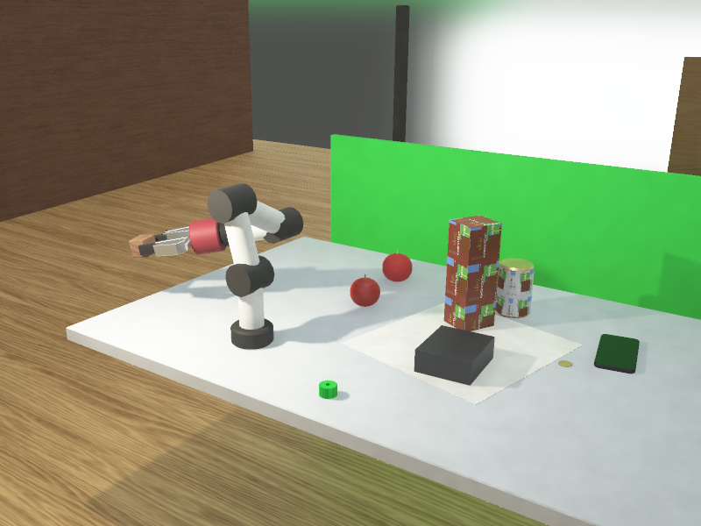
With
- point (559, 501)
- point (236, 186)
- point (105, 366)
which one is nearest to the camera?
point (559, 501)

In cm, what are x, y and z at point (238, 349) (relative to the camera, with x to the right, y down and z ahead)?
(-21.0, 16.2, 137.4)

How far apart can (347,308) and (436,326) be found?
20.5cm

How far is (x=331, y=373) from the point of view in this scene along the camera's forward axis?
1287mm

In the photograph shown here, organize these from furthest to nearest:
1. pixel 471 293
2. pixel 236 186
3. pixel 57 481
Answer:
pixel 57 481
pixel 471 293
pixel 236 186

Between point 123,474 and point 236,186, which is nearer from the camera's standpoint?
point 236,186

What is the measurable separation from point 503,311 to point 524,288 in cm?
6.6

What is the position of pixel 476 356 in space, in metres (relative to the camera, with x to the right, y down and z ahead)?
(0.215, 0.160, 1.252)

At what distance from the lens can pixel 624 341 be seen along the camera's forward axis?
1403 millimetres

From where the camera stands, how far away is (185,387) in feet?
8.293

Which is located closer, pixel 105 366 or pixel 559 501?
pixel 559 501

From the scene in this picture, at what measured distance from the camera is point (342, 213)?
2164 mm

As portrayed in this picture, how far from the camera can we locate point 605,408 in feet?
3.861

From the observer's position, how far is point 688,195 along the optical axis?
161.7cm

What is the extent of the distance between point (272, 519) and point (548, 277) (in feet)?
3.069

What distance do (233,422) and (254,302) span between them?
106.3cm

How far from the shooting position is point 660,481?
3.259 feet

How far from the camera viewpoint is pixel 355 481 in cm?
202.3

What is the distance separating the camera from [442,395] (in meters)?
1.213

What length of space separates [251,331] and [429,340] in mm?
331

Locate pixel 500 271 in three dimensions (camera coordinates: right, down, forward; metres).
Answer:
(0.311, 0.017, 1.515)

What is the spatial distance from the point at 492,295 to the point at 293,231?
42.1 centimetres
